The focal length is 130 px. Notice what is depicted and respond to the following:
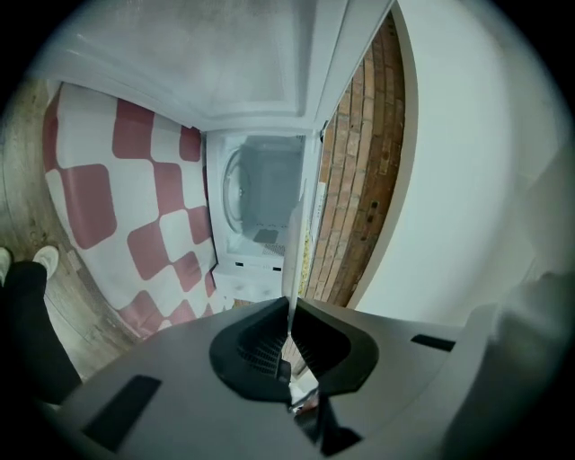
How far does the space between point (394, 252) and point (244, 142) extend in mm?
755

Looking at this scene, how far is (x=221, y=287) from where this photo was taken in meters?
0.334

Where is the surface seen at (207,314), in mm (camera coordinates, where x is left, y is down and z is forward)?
(218, 236, 312)

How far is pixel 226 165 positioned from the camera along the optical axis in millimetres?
282

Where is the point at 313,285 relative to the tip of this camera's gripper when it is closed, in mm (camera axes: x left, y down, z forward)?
(-161, 304, 714)

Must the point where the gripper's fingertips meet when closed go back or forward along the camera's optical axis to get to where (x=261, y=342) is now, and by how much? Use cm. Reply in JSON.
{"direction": "back", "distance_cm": 3.9}

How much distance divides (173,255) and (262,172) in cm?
39.7

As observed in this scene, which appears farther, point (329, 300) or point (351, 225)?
point (329, 300)

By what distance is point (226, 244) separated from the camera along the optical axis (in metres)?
0.329

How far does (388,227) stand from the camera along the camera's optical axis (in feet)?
1.808

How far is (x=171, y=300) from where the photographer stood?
195mm

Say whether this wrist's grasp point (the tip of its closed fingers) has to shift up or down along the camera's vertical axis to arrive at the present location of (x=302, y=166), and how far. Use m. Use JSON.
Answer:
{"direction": "up", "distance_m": 0.172}

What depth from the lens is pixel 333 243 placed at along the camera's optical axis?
69.9 centimetres

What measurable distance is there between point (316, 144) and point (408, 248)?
670mm

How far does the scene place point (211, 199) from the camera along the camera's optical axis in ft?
0.926

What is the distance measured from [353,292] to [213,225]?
3.075ft

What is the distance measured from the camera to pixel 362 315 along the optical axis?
0.221 ft

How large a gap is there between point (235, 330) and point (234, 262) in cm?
29.6

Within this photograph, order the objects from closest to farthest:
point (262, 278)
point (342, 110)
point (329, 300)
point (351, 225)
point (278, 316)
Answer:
point (278, 316) → point (262, 278) → point (342, 110) → point (351, 225) → point (329, 300)

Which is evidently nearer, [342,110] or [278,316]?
[278,316]

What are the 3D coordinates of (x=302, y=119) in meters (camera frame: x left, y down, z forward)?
(-0.025, -0.176, 0.182)

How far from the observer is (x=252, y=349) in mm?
61

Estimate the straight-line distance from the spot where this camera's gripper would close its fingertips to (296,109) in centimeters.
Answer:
22.9

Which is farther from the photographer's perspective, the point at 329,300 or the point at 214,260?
the point at 329,300

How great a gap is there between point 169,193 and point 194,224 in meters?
0.090

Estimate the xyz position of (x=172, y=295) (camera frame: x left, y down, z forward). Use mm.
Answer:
(217, 126, 200)

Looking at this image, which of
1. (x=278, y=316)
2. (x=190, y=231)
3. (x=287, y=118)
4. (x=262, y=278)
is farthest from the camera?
(x=262, y=278)
